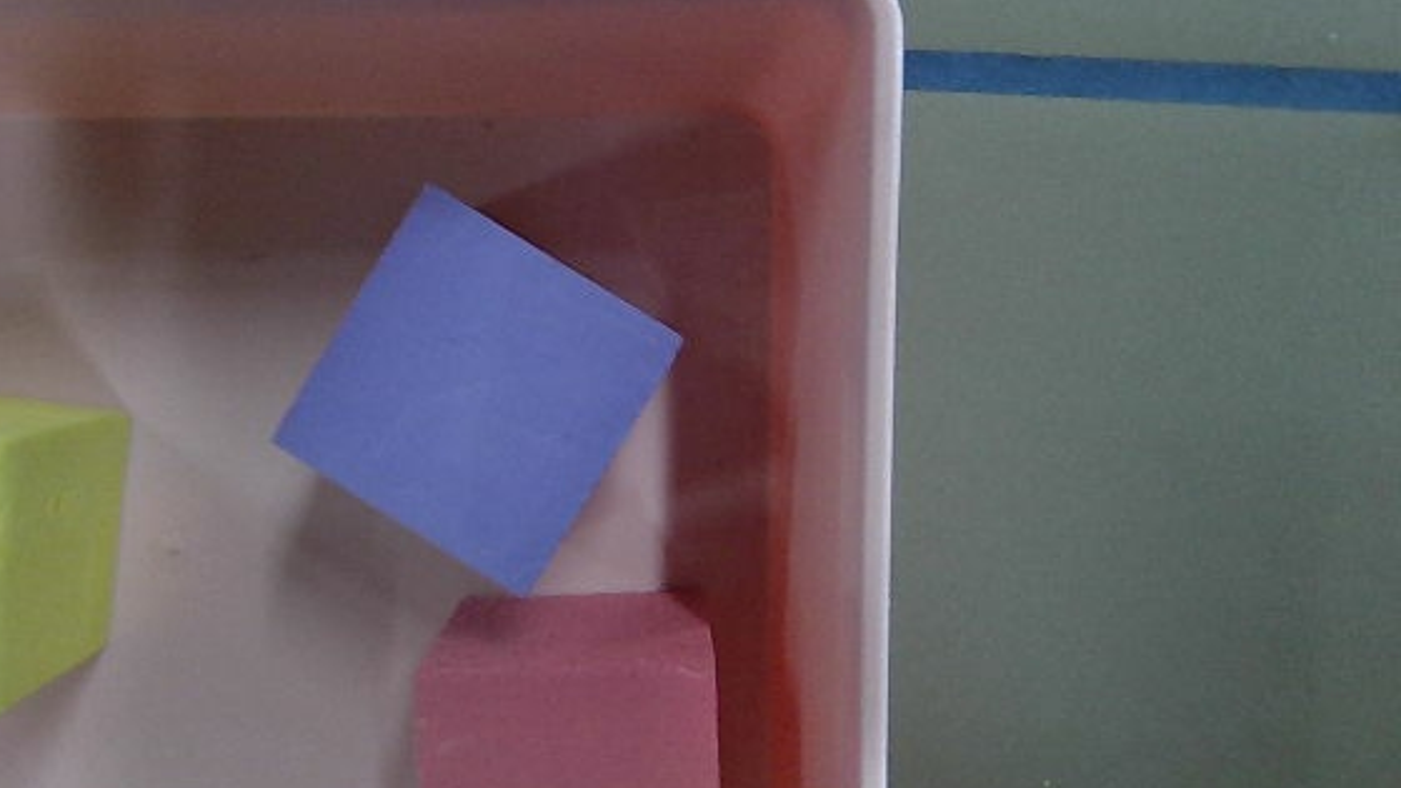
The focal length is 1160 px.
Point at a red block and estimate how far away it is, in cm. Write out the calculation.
Position in the image: (564, 706)
Edge pixels: (422, 773), (717, 764)
Apparent size = √((717 - 422)² + (773 - 764)²) = 295 px
True size ≈ 5.9 cm
Distance = focal length · true size / apparent size = 1160 · 5.9 / 295 = 23.2 cm
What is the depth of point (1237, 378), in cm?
28.3
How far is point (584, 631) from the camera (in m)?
0.257
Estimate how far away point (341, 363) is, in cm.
23.2
